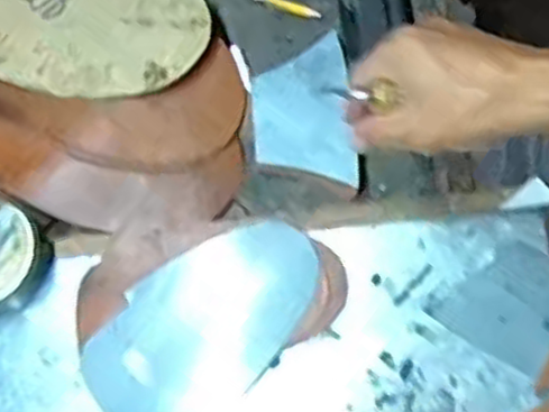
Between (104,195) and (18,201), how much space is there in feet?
0.212

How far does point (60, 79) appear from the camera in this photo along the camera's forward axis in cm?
65.1

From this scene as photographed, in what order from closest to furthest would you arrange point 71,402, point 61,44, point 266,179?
point 71,402 → point 266,179 → point 61,44

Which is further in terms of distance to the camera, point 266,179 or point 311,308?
point 266,179

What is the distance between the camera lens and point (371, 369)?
0.502 m

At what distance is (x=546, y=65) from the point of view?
1.348 ft

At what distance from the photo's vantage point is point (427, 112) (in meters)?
0.447

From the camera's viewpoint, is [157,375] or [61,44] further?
[61,44]

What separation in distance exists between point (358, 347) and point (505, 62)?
198mm

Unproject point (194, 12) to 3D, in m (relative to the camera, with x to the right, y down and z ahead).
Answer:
(-0.059, -0.148, 0.661)

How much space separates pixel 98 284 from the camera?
0.571m

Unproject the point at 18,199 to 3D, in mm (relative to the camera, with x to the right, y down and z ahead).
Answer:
(-181, -3, 619)

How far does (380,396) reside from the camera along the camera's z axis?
0.493 metres

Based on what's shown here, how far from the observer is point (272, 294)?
0.534 metres

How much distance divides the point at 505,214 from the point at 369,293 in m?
0.101

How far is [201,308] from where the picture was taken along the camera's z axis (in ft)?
1.772

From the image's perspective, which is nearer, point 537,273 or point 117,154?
point 537,273

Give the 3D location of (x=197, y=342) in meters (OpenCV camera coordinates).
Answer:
(-0.049, 0.088, 0.531)

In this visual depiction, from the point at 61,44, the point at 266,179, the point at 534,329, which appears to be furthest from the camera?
the point at 61,44

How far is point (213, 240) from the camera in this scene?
555 millimetres

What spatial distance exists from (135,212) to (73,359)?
0.358ft

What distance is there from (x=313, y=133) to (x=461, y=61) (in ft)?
0.622

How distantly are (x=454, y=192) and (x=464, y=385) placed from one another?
0.450 feet
